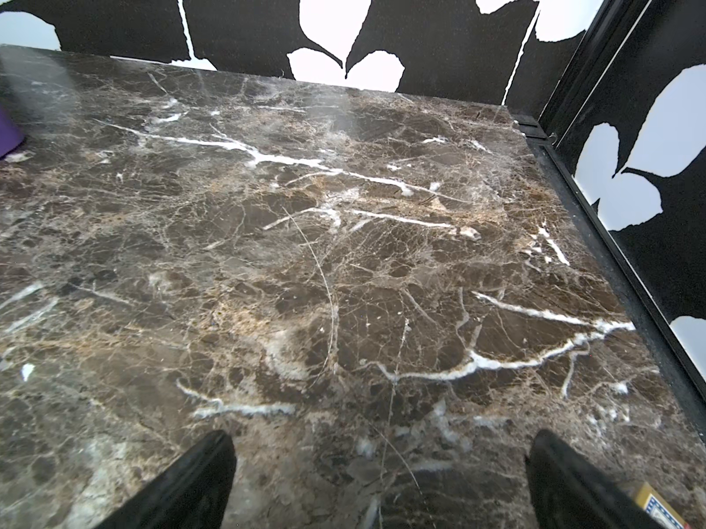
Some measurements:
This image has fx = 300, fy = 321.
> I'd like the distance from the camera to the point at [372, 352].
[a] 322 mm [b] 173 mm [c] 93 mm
[b]
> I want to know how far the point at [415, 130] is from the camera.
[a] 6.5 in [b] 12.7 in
[b]
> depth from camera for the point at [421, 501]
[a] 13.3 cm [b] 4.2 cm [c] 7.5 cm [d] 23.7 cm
[a]
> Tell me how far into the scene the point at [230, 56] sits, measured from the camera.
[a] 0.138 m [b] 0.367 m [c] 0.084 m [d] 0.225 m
[b]
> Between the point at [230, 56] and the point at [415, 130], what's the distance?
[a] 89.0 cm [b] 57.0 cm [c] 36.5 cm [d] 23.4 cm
[d]
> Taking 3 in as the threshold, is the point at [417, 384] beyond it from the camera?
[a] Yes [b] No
[a]
